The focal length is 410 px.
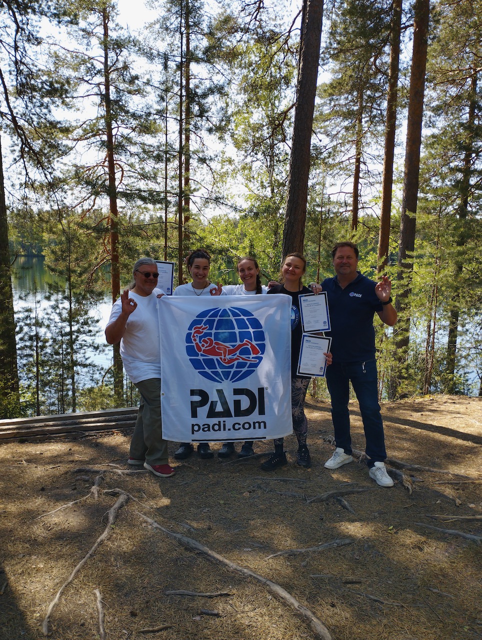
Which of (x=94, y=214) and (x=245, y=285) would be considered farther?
(x=94, y=214)

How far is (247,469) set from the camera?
4.21 m

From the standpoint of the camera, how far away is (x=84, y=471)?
406 centimetres

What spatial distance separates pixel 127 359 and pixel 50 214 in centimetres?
803

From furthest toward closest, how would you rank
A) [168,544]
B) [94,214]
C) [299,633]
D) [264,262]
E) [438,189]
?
[264,262], [94,214], [438,189], [168,544], [299,633]

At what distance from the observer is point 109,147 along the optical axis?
39.7ft

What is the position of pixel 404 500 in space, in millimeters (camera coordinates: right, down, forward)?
(1416, 1563, 3570)

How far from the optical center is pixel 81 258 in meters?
12.4

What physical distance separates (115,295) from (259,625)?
11.7 meters

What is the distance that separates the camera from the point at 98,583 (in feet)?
8.20

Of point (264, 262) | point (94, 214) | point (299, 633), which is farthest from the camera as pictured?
point (264, 262)

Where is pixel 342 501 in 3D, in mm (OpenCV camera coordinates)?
(866, 1546, 3512)

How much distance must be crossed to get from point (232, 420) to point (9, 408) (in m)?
5.35

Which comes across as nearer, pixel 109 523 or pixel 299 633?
pixel 299 633

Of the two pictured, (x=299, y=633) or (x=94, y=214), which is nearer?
(x=299, y=633)

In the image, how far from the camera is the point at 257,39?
794cm

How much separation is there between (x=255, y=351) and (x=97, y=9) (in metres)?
12.5

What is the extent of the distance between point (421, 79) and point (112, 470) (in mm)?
10316

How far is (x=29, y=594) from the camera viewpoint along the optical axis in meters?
2.40

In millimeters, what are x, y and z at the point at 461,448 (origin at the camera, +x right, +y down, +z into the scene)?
(2622, 1533, 4914)

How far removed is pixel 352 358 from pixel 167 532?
2120 millimetres

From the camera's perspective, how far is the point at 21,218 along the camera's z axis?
391 inches

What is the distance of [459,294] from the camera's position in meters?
9.49
